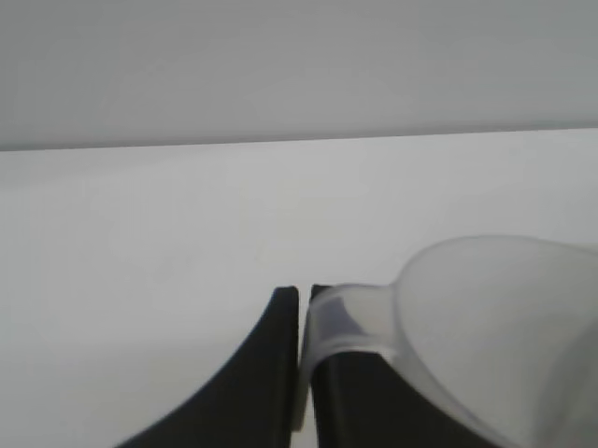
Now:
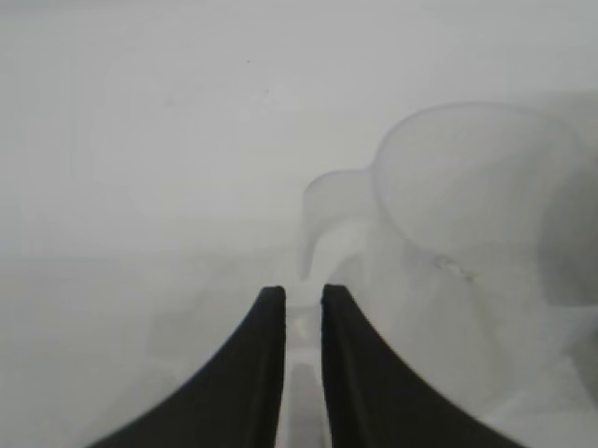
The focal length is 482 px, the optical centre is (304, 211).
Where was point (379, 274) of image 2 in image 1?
out of view
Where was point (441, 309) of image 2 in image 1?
out of view
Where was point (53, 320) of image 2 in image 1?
out of view
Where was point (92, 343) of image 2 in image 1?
out of view
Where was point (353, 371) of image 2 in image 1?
on the gripper
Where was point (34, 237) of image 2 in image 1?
out of view
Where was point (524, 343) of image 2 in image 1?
out of view
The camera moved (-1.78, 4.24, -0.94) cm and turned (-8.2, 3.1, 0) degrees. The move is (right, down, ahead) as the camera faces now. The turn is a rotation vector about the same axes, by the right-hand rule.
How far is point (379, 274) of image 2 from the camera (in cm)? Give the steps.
Same point in image 1: out of view, so can't triangulate
Depth ~ 18.7 cm
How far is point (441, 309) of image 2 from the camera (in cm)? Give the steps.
Same point in image 1: out of view, so can't triangulate
Depth ~ 17.8 cm
